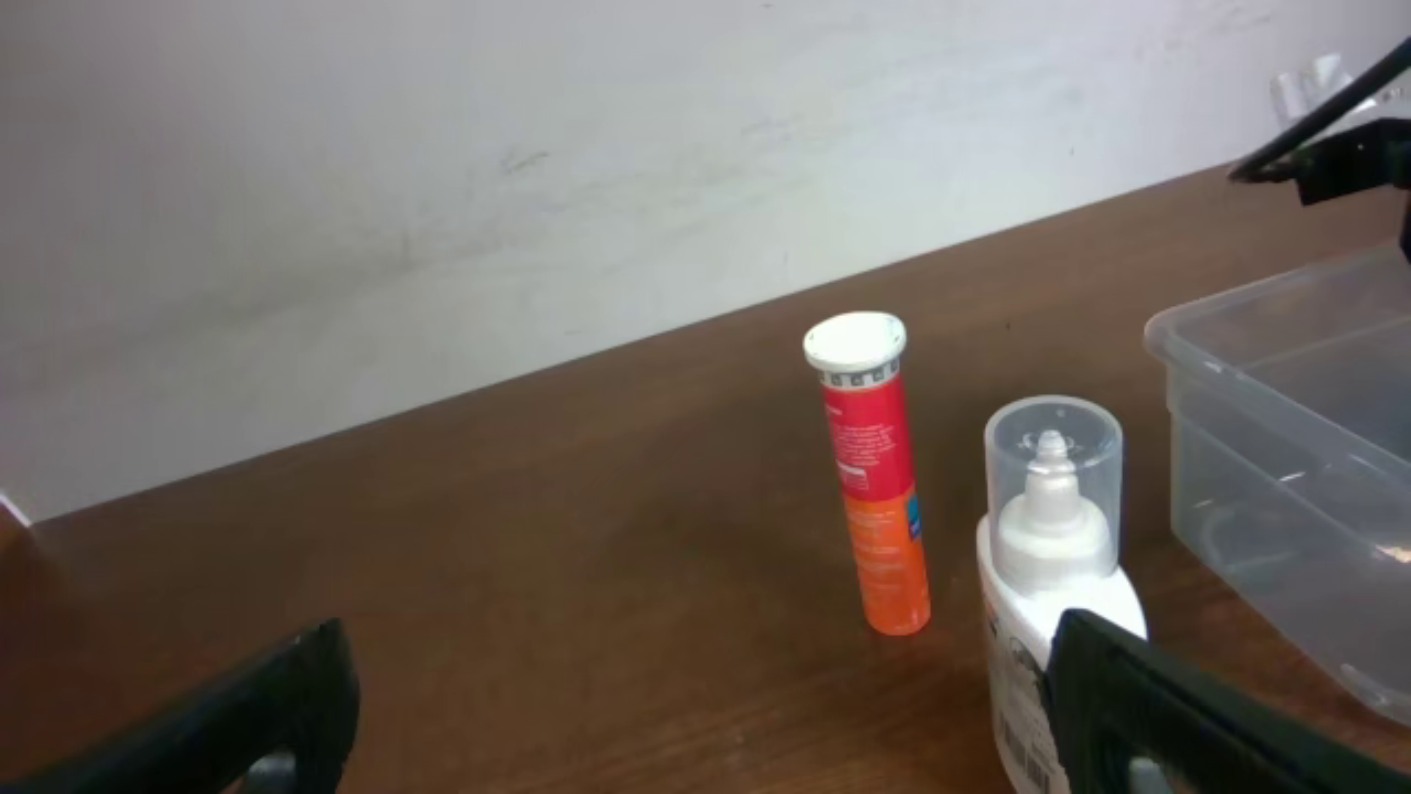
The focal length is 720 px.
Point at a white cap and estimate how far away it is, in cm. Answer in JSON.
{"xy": [856, 342], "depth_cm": 24.1}
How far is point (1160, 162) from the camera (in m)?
0.637
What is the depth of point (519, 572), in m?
0.403
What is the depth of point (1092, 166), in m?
0.630
